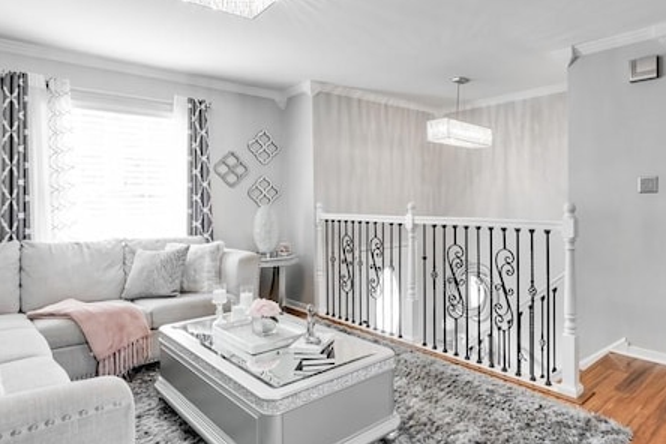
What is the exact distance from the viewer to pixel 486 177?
5643 mm

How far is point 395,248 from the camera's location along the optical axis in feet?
18.4

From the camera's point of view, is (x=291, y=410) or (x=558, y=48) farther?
(x=558, y=48)

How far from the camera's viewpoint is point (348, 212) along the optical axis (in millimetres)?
5224

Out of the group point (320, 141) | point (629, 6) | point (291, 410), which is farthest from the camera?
point (320, 141)

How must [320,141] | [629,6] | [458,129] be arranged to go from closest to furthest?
[629,6] → [458,129] → [320,141]

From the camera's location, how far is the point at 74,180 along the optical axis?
13.4 ft

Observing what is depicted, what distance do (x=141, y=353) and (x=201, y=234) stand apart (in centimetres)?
156

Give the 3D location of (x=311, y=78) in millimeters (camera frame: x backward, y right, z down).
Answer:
(-4650, -205, -1497)

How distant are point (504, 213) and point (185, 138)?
151 inches

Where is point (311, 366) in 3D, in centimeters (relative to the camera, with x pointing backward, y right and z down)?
(-207, -9, 66)

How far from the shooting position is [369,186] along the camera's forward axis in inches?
213

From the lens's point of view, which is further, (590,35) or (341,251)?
(341,251)

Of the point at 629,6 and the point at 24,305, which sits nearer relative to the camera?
the point at 629,6

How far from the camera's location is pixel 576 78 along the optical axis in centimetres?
345

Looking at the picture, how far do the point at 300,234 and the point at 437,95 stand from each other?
2.36 metres

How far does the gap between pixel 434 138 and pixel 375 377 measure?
8.70 feet

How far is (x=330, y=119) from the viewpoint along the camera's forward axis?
502 centimetres

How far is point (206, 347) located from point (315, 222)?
2.51m

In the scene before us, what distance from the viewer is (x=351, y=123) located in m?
5.21

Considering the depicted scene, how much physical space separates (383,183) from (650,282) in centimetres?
317

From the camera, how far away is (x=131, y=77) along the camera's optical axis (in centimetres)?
435

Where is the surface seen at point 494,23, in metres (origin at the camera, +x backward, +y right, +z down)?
(-3.06, 1.17, -1.44)
